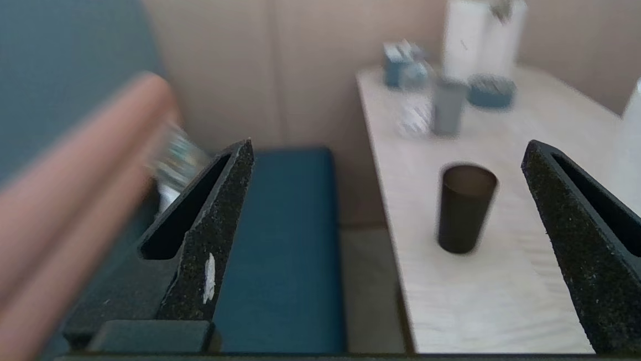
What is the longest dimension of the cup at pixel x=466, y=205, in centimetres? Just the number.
12.4
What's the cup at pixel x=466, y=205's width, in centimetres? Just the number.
6.2
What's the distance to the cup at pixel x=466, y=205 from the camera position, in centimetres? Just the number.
45.5
